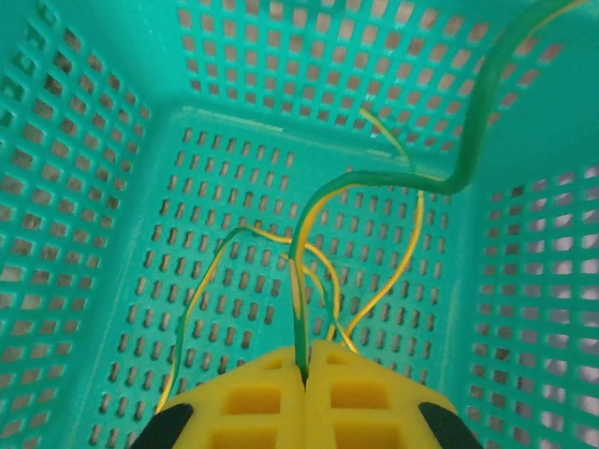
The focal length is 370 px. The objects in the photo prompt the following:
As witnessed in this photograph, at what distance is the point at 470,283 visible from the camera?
20.7 cm

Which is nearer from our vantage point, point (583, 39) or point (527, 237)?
point (583, 39)

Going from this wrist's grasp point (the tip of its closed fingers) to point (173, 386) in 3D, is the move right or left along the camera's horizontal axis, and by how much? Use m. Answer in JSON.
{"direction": "left", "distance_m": 0.067}

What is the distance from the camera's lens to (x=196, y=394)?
6.8 centimetres

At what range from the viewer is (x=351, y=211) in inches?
8.43

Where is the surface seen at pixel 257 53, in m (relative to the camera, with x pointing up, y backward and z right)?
(0.081, -0.171, -0.020)

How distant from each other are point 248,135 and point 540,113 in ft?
0.494

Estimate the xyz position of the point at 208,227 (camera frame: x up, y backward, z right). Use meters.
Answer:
(-0.002, -0.206, -0.052)

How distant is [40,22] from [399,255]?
0.636 ft

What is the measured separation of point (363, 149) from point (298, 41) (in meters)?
0.082

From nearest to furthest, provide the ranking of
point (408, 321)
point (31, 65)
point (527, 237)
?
1. point (31, 65)
2. point (527, 237)
3. point (408, 321)

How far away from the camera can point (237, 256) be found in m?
0.204

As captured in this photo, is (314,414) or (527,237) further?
(527,237)

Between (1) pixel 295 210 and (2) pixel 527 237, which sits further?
(1) pixel 295 210

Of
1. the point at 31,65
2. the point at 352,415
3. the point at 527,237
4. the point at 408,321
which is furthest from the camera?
the point at 408,321

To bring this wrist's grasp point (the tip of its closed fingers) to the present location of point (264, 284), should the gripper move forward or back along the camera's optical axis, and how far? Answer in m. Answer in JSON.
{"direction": "forward", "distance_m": 0.109}

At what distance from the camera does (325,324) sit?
200mm

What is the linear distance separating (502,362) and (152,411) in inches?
6.99

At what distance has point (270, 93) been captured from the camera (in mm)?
197

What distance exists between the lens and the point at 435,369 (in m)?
0.200

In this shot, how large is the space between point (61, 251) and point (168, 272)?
0.054 meters

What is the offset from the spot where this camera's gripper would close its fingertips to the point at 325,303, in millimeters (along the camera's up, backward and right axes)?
(-8, -109, 12)

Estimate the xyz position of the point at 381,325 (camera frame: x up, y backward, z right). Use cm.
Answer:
(-5.5, -20.2, 4.5)

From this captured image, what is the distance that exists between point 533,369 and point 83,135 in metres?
0.226

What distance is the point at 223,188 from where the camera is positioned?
0.211 metres

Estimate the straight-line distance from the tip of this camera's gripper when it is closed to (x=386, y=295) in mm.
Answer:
122

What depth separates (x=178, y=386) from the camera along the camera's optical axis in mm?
188
